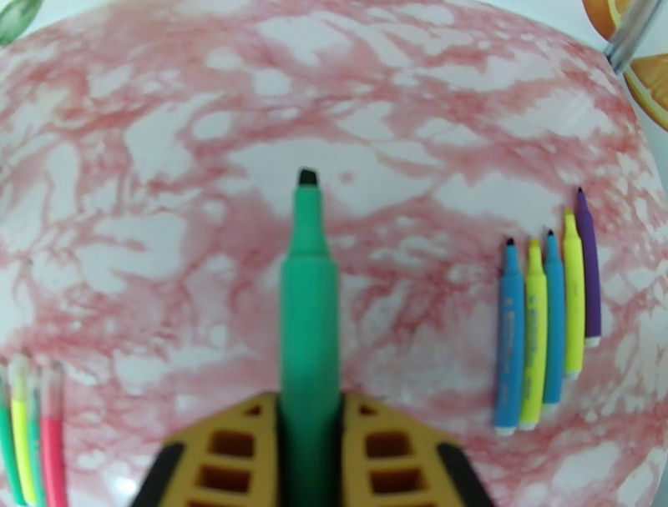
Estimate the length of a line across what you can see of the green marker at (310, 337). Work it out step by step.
Actual size: about 1.3 cm
Edge pixels: (280, 337), (337, 337)
Size in pixels = 337 - 280 = 57 px
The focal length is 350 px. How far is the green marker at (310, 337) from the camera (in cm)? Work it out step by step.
Distance from the camera = focal length * actual size / size in pixels = 350 * 1.3 / 57 = 8.0 cm
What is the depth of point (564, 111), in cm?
24.5
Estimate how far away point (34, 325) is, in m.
0.183
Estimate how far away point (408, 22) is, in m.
0.274
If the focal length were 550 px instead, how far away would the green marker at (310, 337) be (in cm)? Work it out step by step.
Distance from the camera = focal length * actual size / size in pixels = 550 * 1.3 / 57 = 12.5 cm
